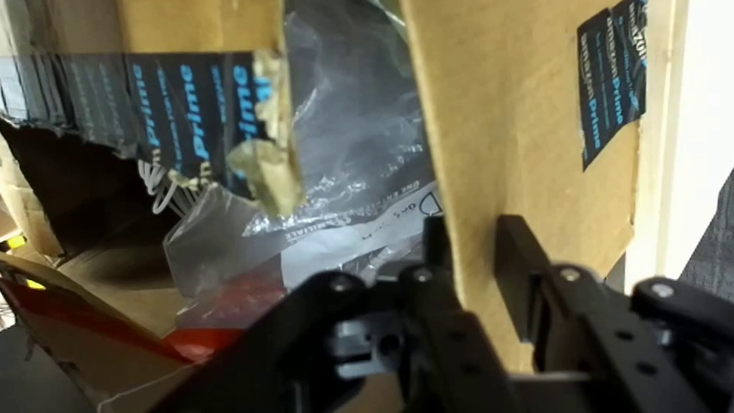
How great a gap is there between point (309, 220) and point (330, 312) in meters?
0.157

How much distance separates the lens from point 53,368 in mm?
430

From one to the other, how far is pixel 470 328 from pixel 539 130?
116 mm

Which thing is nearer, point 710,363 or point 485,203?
point 710,363

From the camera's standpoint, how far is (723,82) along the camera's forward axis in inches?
18.75

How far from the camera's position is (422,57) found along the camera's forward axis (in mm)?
131

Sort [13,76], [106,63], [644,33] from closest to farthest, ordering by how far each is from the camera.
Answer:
[106,63] → [13,76] → [644,33]

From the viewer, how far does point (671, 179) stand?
1.264 ft

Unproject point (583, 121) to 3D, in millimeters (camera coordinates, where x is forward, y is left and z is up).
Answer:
(236, -93, 36)

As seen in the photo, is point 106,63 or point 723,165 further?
point 723,165

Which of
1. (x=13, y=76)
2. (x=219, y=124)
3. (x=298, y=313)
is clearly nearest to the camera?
(x=298, y=313)

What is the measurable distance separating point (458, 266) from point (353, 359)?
0.047 meters

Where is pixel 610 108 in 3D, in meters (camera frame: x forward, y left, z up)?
(0.269, -0.119, 0.048)

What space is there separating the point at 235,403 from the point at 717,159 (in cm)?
56.4

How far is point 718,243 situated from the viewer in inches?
49.52

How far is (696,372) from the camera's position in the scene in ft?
0.378

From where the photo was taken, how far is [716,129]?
48.7cm

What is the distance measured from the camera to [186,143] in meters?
0.156

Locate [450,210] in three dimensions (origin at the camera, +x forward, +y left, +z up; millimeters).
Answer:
(147, -22, -1)

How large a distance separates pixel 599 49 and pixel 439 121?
0.480ft

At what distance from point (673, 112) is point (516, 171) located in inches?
9.46

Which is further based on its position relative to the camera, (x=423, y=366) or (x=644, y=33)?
(x=644, y=33)

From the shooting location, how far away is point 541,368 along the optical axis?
13.5 cm
